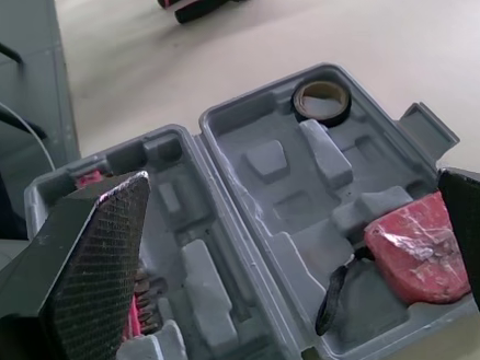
[request] To put the tool case at [260, 208] at the tape roll at [323, 101], which way in the frame must it move? Answer with up or down. Answer in JSON.
[reply] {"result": "up"}
[request] Does the tape roll at [323, 101] have a width larger than 6.5 centimetres? Answer in JSON.
[reply] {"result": false}
[request] Tell me which way the tape roll at [323, 101] should move sideways to be centred in the frame. Answer in JSON.
[reply] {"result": "left"}
